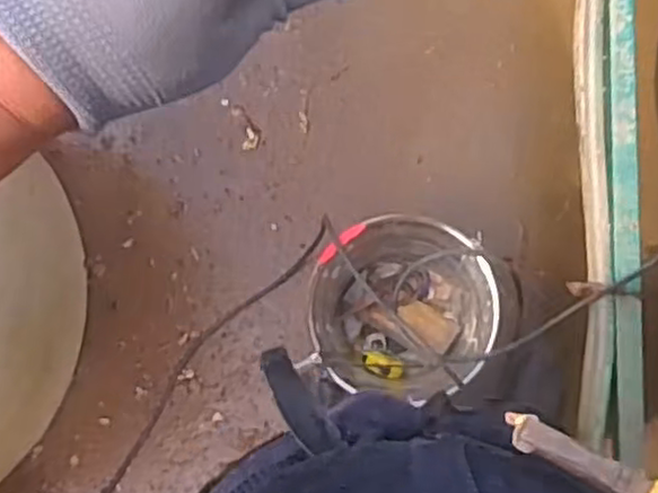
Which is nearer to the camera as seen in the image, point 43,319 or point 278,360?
point 278,360

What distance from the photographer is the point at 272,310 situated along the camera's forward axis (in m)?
1.53

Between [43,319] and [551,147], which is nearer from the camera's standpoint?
[43,319]

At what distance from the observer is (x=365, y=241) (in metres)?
1.37

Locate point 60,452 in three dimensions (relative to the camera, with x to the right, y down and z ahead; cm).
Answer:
(-53.6, 41.2, 152.7)

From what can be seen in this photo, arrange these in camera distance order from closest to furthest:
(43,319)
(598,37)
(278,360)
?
(278,360), (598,37), (43,319)

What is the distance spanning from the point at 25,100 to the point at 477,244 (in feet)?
3.46

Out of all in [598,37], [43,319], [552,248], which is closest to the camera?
[598,37]

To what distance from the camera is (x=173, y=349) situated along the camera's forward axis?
1.55m

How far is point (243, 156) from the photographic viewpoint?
1.58 m

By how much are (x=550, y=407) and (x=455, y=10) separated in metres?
0.81

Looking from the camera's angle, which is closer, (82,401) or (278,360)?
(278,360)

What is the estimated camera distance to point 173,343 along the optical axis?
1552 mm

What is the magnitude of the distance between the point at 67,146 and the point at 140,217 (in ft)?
0.71

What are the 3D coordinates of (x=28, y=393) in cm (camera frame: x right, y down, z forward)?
(-53.0, 25.9, 135.4)

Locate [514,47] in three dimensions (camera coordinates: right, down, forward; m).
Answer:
(0.376, -0.403, 1.568)

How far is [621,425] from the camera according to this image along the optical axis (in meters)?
1.17

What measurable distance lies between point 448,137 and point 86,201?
75.7 centimetres

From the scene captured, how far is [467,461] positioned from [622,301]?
2.948 ft

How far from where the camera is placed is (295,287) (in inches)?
60.24

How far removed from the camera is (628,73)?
121.1 centimetres

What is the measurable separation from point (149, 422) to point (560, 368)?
2.657 ft

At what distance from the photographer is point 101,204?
5.209 ft
